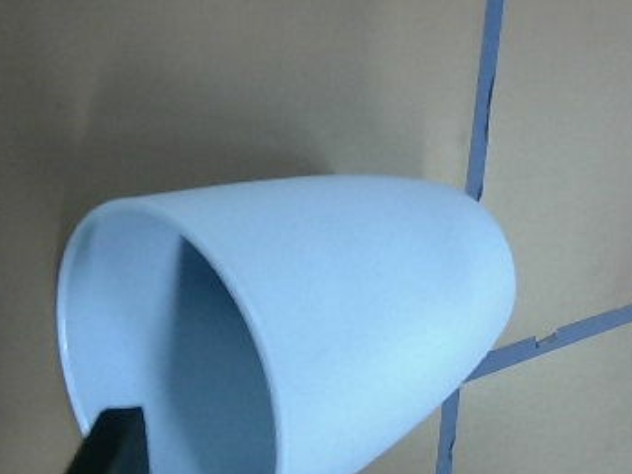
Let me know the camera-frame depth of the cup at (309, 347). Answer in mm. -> 166 mm
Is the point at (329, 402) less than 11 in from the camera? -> yes
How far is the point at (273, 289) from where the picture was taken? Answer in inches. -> 6.5 in
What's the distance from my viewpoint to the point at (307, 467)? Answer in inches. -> 6.7 in
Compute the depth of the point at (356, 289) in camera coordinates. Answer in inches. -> 7.1 in
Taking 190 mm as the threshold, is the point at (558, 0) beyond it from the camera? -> yes
